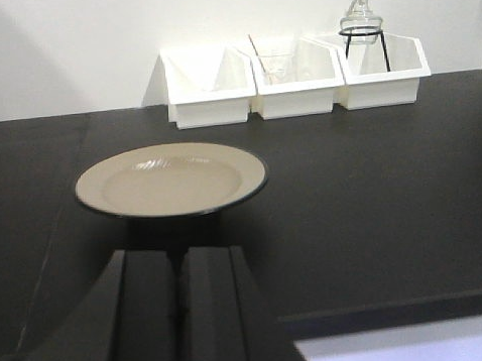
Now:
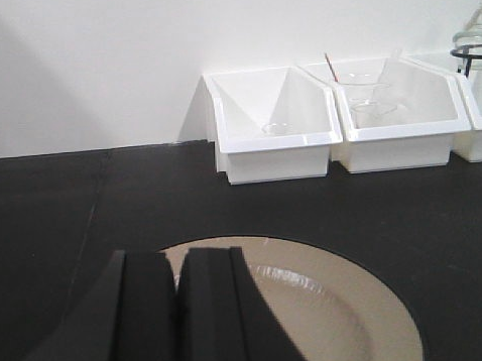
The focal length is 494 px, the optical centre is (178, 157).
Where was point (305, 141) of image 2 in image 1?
[229, 95]
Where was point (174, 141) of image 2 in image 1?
[139, 106]
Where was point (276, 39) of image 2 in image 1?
[214, 25]
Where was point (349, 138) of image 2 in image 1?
[260, 92]
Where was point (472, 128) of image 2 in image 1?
[345, 83]
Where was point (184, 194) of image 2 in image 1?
[144, 135]
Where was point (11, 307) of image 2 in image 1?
[29, 194]
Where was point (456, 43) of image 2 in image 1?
[341, 26]
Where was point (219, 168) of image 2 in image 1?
[171, 120]
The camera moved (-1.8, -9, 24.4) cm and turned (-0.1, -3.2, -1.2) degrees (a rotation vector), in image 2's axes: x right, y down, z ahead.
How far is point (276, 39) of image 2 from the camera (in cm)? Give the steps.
Same point in image 1: (214, 25)
Lens distortion: small
Corrected for the turn = (214, 25) rotated by (0.1, 3.2, 1.2) degrees = (245, 24)
Disparity in x = 245 - 276 = -31 px
Pixels from centre = 245 - 178 = 67 px
Depth = (focal length * move right - pixels from centre * move ahead) / disparity = (494 * (-1.8) - 67 * 24.4) / (-31) = (-889.2 - 1634.8) / (-31) = -2524 / (-31) = 81.4 cm
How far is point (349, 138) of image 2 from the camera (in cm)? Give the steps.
Same point in image 1: (260, 92)
Lens distortion: small
Corrected for the turn = (260, 92) rotated by (0.1, 3.2, 1.2) degrees = (290, 92)
Disparity in x = 290 - 349 = -59 px
Pixels from centre = 290 - 178 = 112 px
Depth = (focal length * move right - pixels from centre * move ahead) / disparity = (494 * (-1.8) - 112 * 24.4) / (-59) = (-889.2 - 2732.8) / (-59) = -3622 / (-59) = 61.4 cm
